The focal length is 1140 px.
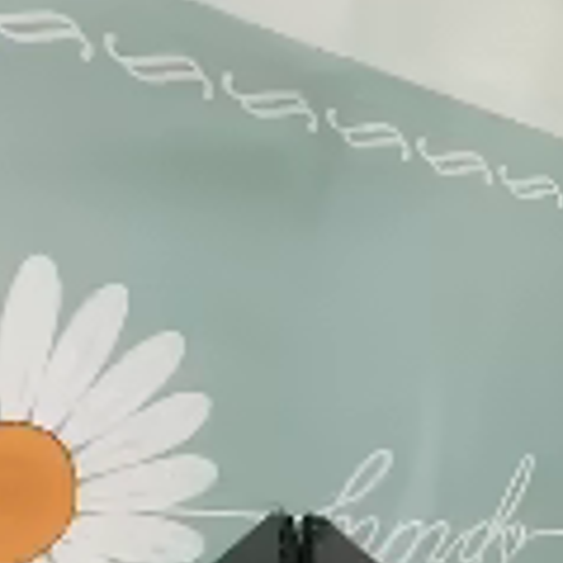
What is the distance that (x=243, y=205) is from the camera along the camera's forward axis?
0.313 metres

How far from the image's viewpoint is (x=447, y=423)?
0.360 meters

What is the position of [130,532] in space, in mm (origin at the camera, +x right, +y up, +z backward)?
(-40, -67, -299)

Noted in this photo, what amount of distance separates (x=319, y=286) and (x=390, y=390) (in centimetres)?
4.2

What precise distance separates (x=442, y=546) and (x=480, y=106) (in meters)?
0.141

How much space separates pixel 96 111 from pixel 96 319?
0.052 m

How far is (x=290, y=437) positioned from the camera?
0.327 meters

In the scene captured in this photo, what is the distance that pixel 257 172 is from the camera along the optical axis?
315mm

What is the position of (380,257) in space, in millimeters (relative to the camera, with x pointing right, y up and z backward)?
(30, 7, -341)

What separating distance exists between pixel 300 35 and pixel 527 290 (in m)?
0.119

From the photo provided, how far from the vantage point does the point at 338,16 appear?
327mm

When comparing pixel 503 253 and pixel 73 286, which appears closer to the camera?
pixel 73 286

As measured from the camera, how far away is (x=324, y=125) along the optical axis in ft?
1.072

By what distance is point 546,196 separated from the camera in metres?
0.379

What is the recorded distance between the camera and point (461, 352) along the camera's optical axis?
36.2 cm

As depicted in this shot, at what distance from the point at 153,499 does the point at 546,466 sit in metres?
0.152

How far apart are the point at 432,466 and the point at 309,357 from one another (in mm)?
62

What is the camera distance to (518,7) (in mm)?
364

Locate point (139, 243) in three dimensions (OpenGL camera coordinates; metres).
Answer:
(-0.036, 0.010, -0.296)
